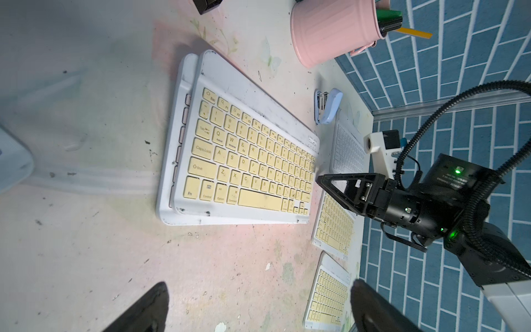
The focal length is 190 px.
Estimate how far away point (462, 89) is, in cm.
53.8
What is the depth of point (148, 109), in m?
0.157
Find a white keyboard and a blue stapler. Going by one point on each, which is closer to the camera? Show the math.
White keyboard: at (329, 295), depth: about 45.9 cm
Blue stapler: at (327, 100), depth: about 34.3 cm
Depths: 34.3 < 45.9
Closer to the camera: blue stapler
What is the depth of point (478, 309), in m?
0.521
